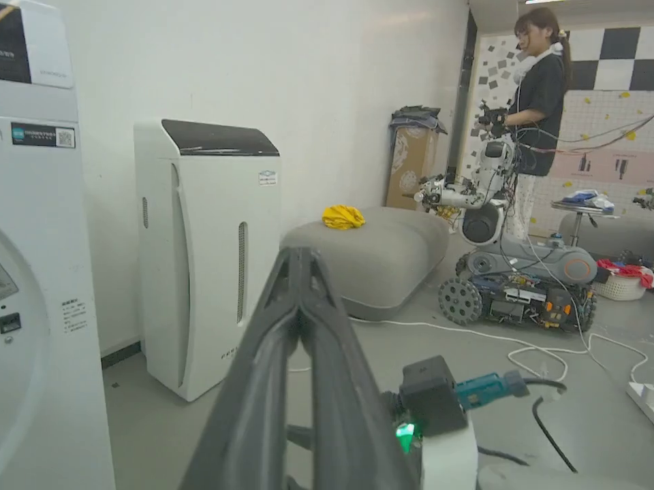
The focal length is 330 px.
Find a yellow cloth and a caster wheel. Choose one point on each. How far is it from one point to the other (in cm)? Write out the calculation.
Yellow cloth: at (343, 216), depth ≈ 156.6 cm
Caster wheel: at (458, 291), depth ≈ 144.8 cm
Difference across the image ≈ 59.4 cm
Depth difference = 156.6 - 144.8 = 11.8 cm
Straight-line distance = √(difference across the image² + depth difference²) = √(59.4² + 11.8²) = 60.6 cm
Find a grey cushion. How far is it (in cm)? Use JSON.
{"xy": [379, 256], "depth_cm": 134.2}
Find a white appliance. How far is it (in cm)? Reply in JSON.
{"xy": [207, 164], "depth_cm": 81.6}
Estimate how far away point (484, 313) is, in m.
1.449
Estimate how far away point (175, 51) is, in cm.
105.3
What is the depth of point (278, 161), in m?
1.041
